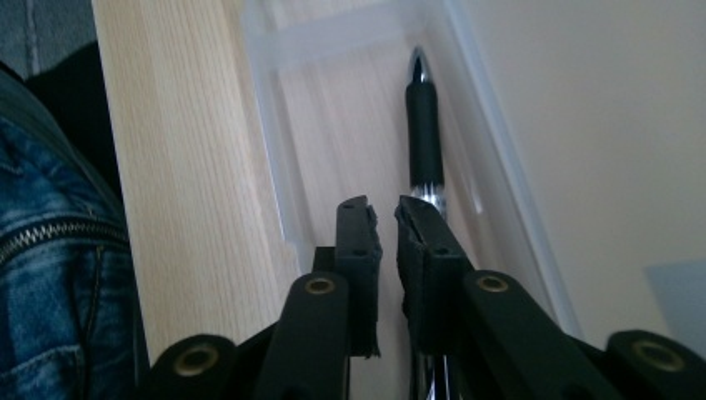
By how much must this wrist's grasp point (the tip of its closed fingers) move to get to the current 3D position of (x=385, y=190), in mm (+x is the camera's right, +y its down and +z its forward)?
(3, -10, 21)

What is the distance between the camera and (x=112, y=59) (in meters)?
0.153

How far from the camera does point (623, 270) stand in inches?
4.75

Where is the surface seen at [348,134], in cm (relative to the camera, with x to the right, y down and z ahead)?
(-0.1, -2.5, 13.9)

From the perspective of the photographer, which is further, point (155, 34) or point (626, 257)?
point (155, 34)

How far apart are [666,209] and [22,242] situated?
0.246m

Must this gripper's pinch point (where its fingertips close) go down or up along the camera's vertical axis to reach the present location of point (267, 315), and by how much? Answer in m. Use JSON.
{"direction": "down", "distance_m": 0.034}

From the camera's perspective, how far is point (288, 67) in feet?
0.482

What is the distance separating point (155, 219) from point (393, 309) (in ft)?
0.314

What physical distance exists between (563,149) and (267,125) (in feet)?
0.365

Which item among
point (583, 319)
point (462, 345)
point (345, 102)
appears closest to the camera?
point (462, 345)

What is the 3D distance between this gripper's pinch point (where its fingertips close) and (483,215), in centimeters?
4.1

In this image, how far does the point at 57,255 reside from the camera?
0.150 m

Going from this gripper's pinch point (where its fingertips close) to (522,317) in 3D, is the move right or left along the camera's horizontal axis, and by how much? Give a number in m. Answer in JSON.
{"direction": "right", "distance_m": 0.020}

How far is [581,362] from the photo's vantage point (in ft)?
0.165

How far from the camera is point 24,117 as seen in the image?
210 millimetres

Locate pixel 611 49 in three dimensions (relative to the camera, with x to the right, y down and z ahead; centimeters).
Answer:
(9.9, -5.7, 13.7)

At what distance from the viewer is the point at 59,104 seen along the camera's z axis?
9.39 inches

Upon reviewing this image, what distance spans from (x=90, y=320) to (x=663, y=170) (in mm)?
232

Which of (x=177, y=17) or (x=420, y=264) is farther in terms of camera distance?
(x=177, y=17)

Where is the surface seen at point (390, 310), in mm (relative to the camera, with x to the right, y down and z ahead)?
(11, 32, 104)

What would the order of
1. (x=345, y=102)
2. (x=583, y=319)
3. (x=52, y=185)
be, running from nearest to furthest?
(x=583, y=319) → (x=345, y=102) → (x=52, y=185)

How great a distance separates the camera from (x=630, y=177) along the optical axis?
0.127 metres

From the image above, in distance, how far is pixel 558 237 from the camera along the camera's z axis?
0.125 m

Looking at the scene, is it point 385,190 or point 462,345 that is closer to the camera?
point 462,345

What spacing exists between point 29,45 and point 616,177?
1.270m
